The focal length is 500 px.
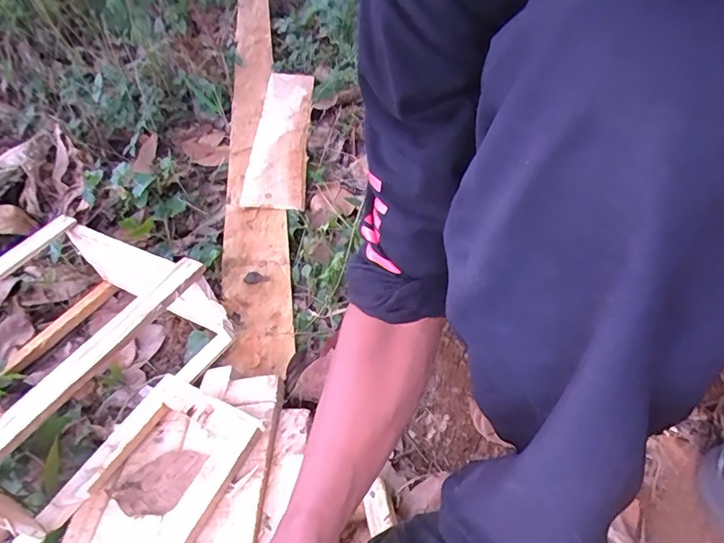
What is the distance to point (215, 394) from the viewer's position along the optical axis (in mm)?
599

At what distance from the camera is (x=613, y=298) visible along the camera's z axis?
17.6 centimetres

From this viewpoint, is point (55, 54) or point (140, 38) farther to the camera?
point (55, 54)

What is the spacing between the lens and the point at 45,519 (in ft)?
1.747

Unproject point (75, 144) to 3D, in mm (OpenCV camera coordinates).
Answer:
(-641, -285, 1109)

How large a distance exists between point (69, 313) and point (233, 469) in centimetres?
41.9

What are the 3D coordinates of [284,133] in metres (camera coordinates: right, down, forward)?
(-0.173, -0.309, 1.110)

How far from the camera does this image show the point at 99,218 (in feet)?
3.067

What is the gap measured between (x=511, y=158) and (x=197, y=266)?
18.60 inches

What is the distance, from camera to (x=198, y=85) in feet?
4.486

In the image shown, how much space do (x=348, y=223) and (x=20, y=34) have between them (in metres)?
1.373

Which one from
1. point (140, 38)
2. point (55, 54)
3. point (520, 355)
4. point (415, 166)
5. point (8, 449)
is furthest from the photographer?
point (55, 54)

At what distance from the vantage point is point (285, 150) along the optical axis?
105.7cm

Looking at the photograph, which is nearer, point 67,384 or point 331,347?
point 67,384

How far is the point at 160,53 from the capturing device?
1.313 meters

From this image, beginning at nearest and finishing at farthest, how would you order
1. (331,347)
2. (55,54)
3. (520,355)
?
(520,355), (331,347), (55,54)

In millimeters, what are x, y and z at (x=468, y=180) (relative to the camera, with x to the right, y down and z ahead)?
(44, -38, 206)

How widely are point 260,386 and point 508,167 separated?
487 millimetres

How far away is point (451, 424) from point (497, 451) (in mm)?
62

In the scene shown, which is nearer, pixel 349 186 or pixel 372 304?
pixel 372 304

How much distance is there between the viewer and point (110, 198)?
0.961 m

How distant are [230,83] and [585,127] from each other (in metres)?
1.343

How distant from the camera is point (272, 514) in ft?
1.635
